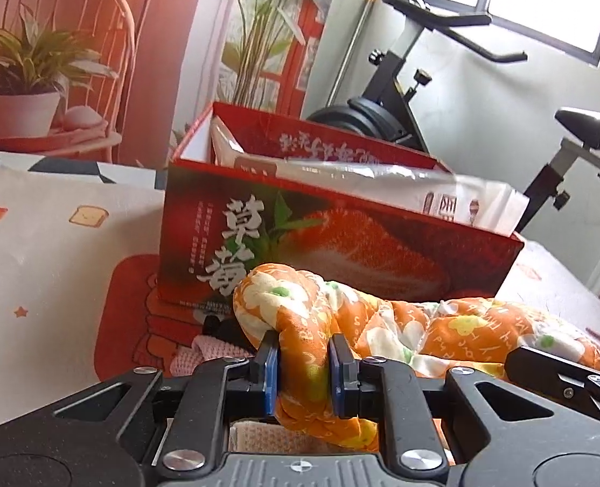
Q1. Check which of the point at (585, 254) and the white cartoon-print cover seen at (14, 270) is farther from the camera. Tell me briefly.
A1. It would be the point at (585, 254).

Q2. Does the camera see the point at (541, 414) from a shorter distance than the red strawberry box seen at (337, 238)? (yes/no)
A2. Yes.

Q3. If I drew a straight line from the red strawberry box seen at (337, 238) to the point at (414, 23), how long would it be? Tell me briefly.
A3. About 107.2 cm, straight-line.

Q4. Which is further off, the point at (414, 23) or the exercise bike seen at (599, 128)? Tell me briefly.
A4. The farther one is the point at (414, 23).

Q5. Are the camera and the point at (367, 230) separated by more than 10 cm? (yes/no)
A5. Yes.

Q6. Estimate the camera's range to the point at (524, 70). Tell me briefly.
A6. It's 110.6 cm away.

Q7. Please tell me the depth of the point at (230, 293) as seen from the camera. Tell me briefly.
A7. Somewhere near 32.7 cm.

